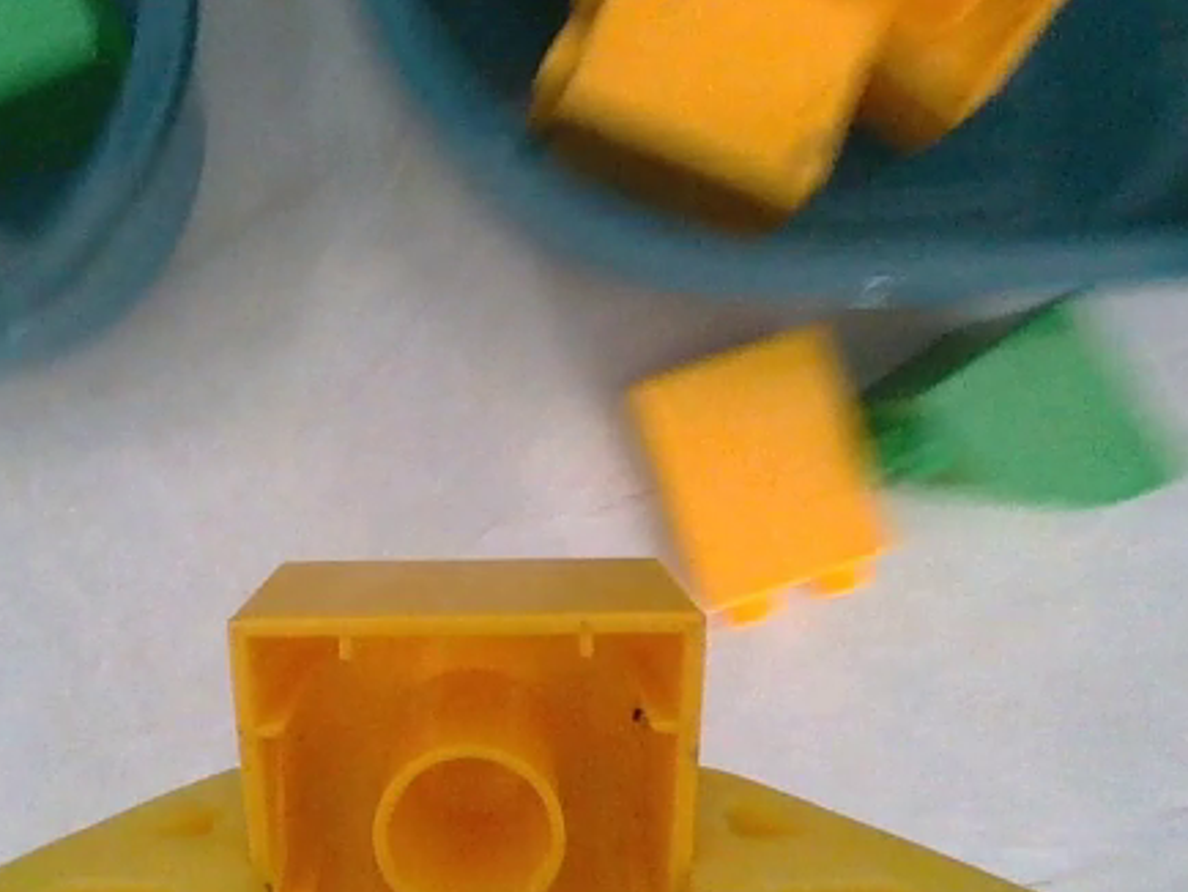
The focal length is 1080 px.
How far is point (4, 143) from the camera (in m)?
0.17
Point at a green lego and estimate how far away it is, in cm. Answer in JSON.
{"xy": [1019, 411], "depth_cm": 15.5}
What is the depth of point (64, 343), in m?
0.18
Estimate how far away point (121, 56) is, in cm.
16.3
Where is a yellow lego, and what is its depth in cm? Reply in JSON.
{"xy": [751, 436], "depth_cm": 16.9}
